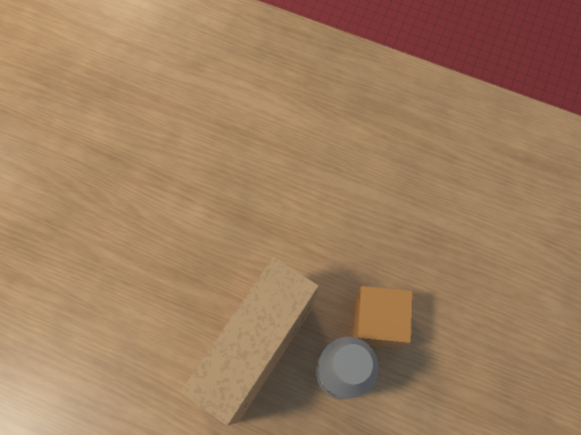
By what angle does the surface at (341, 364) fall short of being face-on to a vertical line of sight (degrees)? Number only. 0
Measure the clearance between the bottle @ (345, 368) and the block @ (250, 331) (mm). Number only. 30
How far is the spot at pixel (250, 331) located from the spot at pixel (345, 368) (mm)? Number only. 78
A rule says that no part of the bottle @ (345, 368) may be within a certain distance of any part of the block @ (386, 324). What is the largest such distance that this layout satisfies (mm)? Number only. 4
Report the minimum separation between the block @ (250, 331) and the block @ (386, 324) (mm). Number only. 40
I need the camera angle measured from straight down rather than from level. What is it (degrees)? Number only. 18
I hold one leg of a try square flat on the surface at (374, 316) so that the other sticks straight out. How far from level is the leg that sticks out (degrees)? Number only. 90
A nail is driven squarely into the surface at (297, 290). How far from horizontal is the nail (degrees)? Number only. 90
